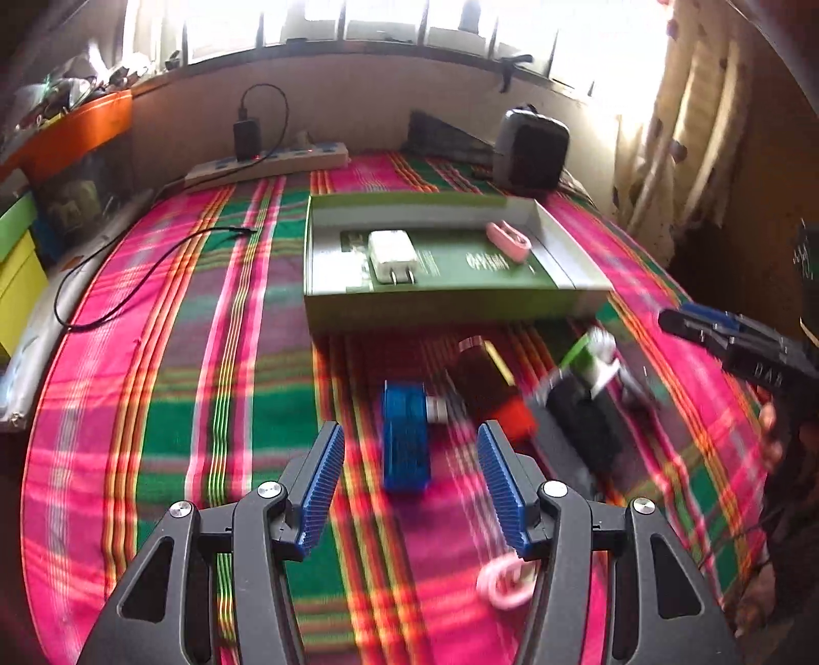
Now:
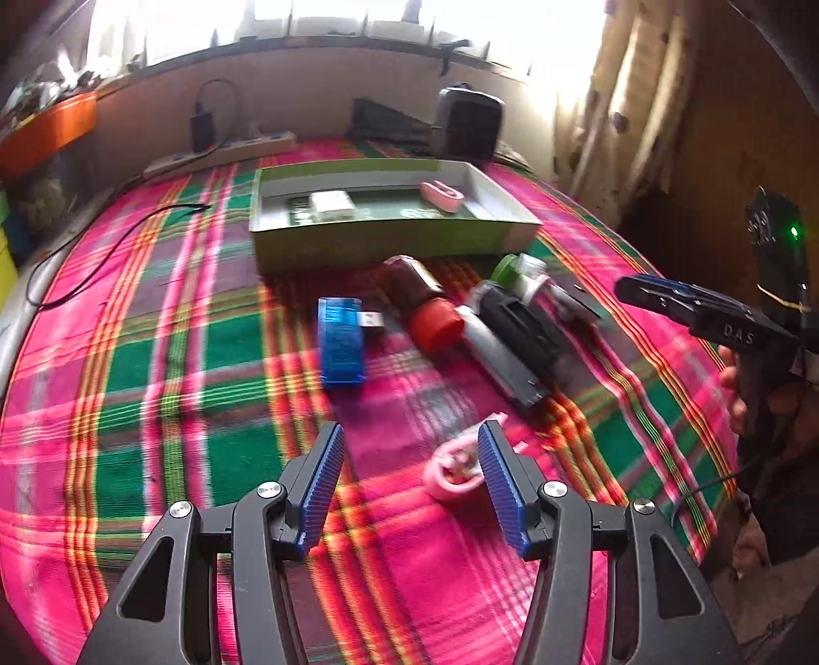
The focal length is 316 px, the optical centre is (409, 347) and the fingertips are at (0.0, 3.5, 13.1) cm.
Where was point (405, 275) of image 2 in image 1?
[479, 368]
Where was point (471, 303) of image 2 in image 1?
[541, 390]
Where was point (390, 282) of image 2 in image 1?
[461, 371]
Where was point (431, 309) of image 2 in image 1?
[504, 409]
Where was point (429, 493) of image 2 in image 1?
[481, 598]
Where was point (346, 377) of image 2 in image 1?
[410, 484]
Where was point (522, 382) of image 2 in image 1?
[580, 483]
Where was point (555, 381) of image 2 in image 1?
[610, 477]
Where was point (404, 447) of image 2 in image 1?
[462, 553]
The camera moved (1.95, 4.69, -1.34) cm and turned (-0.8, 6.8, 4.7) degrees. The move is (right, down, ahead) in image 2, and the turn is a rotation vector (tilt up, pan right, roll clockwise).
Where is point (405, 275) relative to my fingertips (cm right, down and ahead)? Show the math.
In image 1: (479, 368)
Lens distortion: small
Without the rotation = (479, 368) rotated by (0.8, -6.8, -4.7) degrees = (442, 359)
Parallax in y = 359 − 275 = 84 px
Pixels from centre = 359 − 347 = 12 px
Depth = (focal length × move down − pixels from centre × move ahead) ÷ parallax = (316 × 4.69 − 12 × (-1.34)) ÷ 84 = (1482.04 − (-16.08)) ÷ 84 = 1498.12 ÷ 84 = 17.8 cm
Right of the camera = (x − centre x) × depth ÷ focal length = (405 − 409) × 17.8 ÷ 316 = -0.2 cm
Down from the camera = (y − centre y) × depth ÷ focal length = (275 − 347) × 17.8 ÷ 316 = -4.1 cm
Offset = (right, down, depth) − fingertips = (-0.2, -4.1, 17.8) − (0.0, 3.5, 13.1) = (-0.2, -7.6, 4.7) cm
Between the fingers? no
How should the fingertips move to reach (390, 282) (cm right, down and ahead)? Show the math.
In image 1: (461, 371)
Lens distortion: small
Without the rotation = (461, 371) rotated by (0.8, -6.8, -4.7) degrees = (425, 364)
Parallax in y = 364 − 282 = 82 px
Pixels from centre = 364 − 347 = 17 px
Depth = (focal length × move down − pixels from centre × move ahead) ÷ parallax = (316 × 4.69 − 17 × (-1.34)) ÷ 82 = (1482.04 − (-22.78)) ÷ 82 = 1504.82 ÷ 82 = 18.4 cm
Right of the camera = (x − centre x) × depth ÷ focal length = (390 − 409) × 18.4 ÷ 316 = -1.1 cm
Down from the camera = (y − centre y) × depth ÷ focal length = (282 − 347) × 18.4 ÷ 316 = -3.8 cm
Offset = (right, down, depth) − fingertips = (-1.1, -3.8, 18.4) − (0.0, 3.5, 13.1) = (-1.1, -7.3, 5.3) cm
Between the fingers? no
